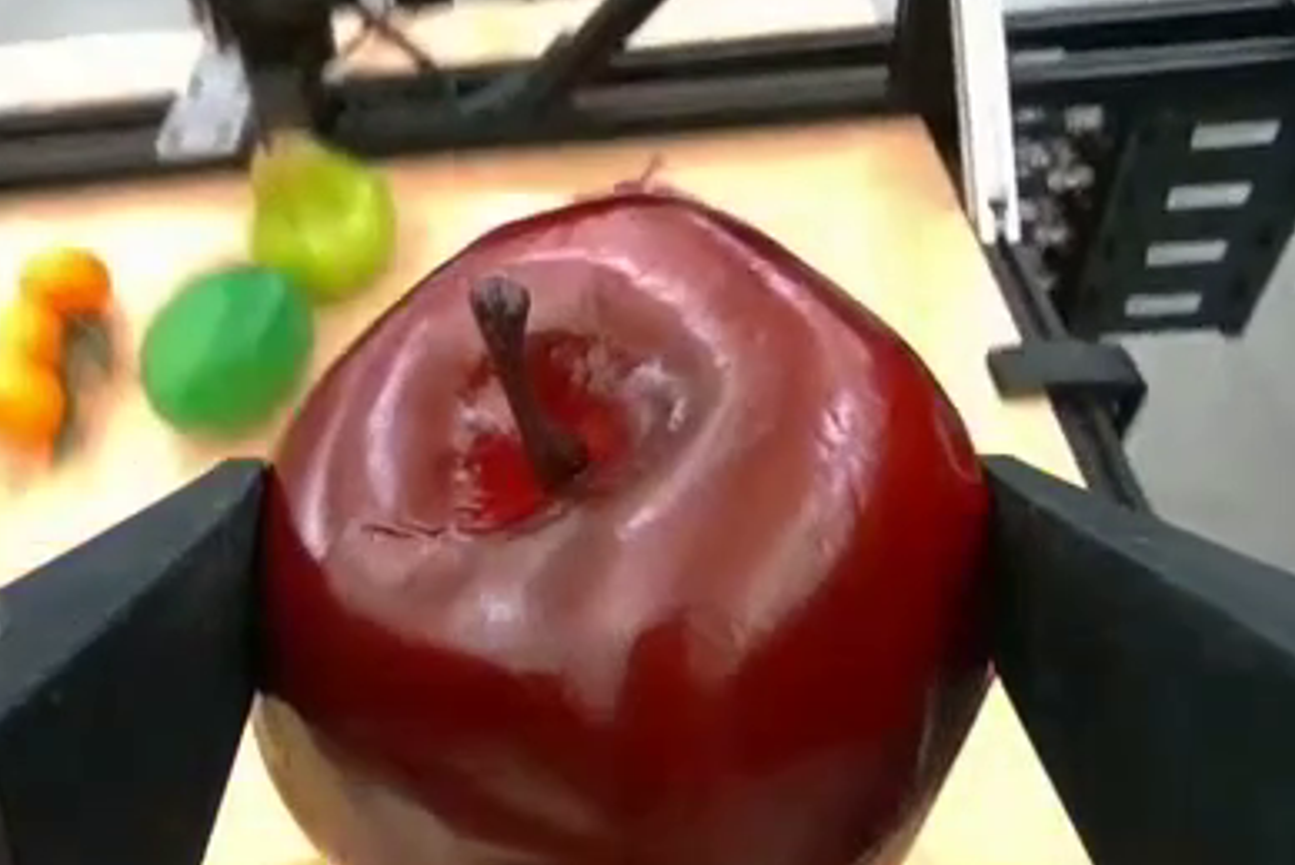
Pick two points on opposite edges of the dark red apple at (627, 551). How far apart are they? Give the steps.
True size ≈ 6.1 cm
Endpoints: (268, 551), (979, 551)
Size in pixels = 979 − 268 = 711 px
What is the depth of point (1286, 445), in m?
1.393
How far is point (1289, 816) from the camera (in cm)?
6.5
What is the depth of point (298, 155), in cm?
52.0
